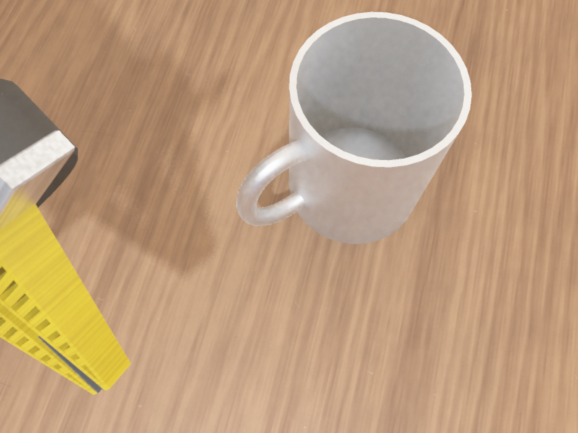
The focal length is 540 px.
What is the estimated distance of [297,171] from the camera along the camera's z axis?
0.904 ft

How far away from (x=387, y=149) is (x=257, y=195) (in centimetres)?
12.0

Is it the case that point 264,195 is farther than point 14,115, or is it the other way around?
point 264,195

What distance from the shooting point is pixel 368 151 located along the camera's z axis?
33.5 centimetres

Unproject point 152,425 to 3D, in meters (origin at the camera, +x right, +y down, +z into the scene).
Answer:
(-0.071, 0.109, 0.283)

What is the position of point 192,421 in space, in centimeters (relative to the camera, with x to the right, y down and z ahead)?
(-5.0, 10.7, 28.4)

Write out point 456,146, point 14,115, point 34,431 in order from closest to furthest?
1. point 14,115
2. point 34,431
3. point 456,146

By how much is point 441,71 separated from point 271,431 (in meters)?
0.20

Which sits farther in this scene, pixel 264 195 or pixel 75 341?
pixel 264 195

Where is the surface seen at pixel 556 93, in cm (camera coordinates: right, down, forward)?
(17.5, -8.0, 35.4)

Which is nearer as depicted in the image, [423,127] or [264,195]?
[423,127]

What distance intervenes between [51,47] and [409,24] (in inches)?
9.74

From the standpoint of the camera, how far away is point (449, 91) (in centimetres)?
25.3

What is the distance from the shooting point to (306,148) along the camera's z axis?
24.0 cm

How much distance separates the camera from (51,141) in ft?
0.40

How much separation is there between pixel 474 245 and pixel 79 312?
9.21 inches

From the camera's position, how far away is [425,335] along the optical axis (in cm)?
29.9

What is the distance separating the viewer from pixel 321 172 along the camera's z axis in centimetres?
24.6

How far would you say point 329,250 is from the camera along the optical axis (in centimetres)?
31.7

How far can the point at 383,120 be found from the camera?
12.77 inches

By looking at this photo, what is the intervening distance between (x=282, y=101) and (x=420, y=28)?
0.12 m

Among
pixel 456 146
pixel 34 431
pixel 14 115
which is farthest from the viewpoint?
pixel 456 146

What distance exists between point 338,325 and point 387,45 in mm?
150
